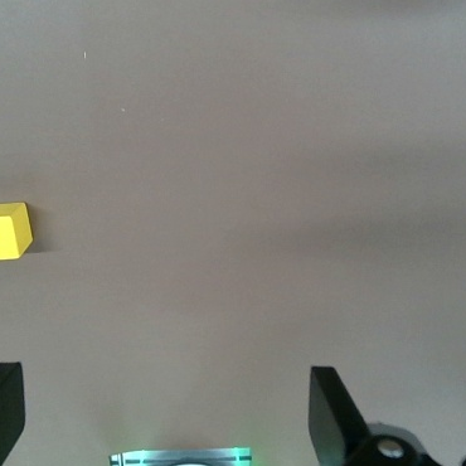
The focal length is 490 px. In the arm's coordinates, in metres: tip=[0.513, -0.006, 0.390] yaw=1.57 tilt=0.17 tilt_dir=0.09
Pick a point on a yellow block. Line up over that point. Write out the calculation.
Yellow block: at (0, 233)
Spot straight below the gripper: (183, 155)
Error right in the picture ≈ -0.191 m
Error up in the picture ≈ -0.068 m
Picture right, in the arm's axes = (cos(yaw), sin(yaw)) = (cos(1.57), sin(1.57)) = (0.001, 1.000)
Picture up, in the arm's axes = (-sin(yaw), cos(yaw)) = (-1.000, 0.001)
Move = error right · picture right + error up · picture up = -0.191 · (0.001, 1.000) + (-0.068) · (-1.000, 0.001) = (0.068, -0.191) m
Target = tip + move = (0.513, -0.006) + (0.068, -0.191) = (0.581, -0.197) m
Length of the move = √(0.068² + (-0.191)²) = 0.203 m
Lined up before the move (within 0.02 m)? 0.203 ≥ 0.02, so no
